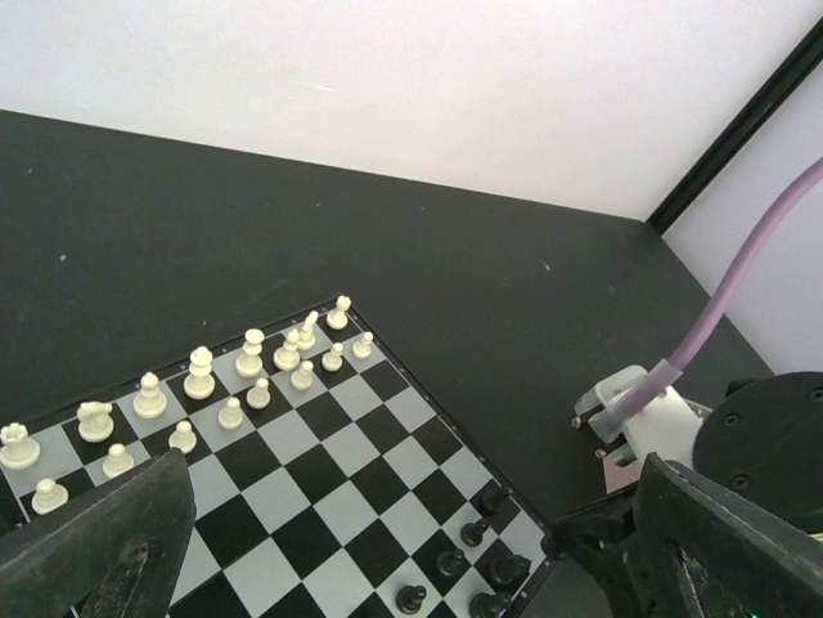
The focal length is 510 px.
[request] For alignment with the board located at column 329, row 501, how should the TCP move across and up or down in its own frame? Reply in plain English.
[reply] Go 5.7cm left and 17.9cm down.
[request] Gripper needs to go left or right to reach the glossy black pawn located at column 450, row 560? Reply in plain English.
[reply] right
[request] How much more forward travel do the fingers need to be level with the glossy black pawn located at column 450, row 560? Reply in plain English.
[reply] About 14.8cm.
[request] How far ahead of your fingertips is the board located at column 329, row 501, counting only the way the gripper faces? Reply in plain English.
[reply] 16.8cm.
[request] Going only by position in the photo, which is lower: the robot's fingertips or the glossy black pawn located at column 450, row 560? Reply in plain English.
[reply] The glossy black pawn located at column 450, row 560 is lower in the photo.
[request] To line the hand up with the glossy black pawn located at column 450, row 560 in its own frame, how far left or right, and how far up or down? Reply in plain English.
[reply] You'd move 2.1cm right and 20.8cm down.
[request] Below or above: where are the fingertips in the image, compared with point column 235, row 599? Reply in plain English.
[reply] The fingertips appear above point column 235, row 599 in the image.
